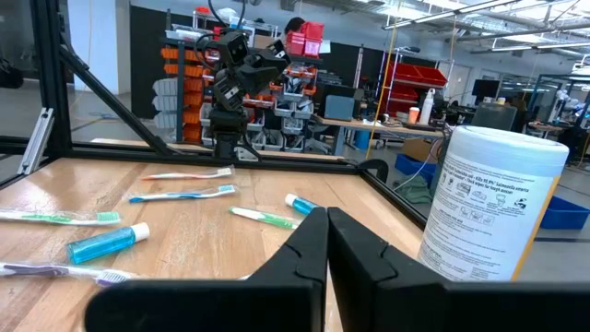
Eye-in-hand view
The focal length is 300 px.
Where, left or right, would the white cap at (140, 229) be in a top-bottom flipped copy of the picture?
left

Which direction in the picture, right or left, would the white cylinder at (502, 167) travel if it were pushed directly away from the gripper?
right

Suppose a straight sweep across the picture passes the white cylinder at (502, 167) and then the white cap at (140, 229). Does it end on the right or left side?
left

